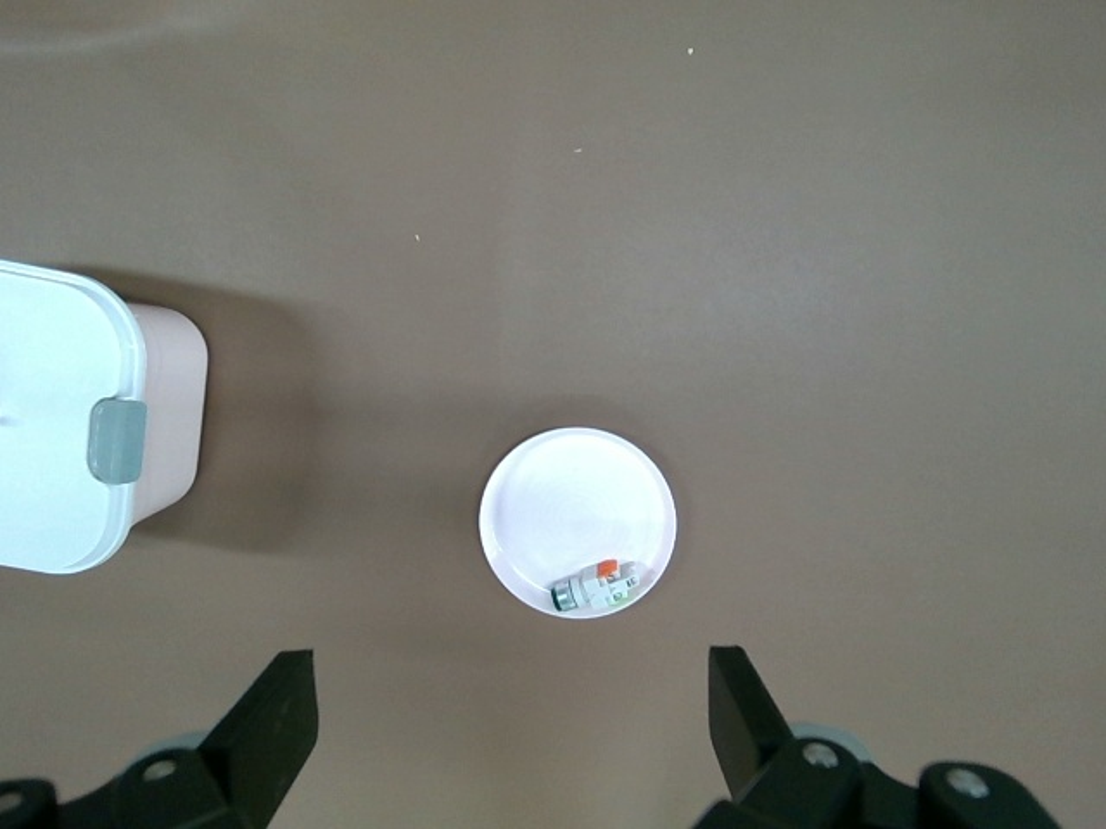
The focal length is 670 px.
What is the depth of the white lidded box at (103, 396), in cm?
52.2
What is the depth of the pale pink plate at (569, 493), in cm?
63.6
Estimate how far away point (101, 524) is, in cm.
51.2
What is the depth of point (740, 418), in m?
0.623
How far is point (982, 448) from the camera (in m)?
0.610
